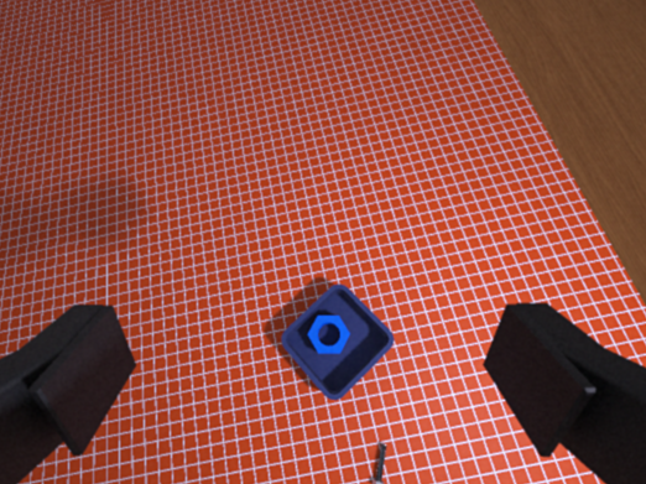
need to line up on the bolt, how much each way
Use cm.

Needs 7.2 centimetres to the right and 26.0 centimetres down to point at the bolt.

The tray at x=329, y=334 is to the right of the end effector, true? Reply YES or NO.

YES.

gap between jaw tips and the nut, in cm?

That's about 24.3 centimetres.

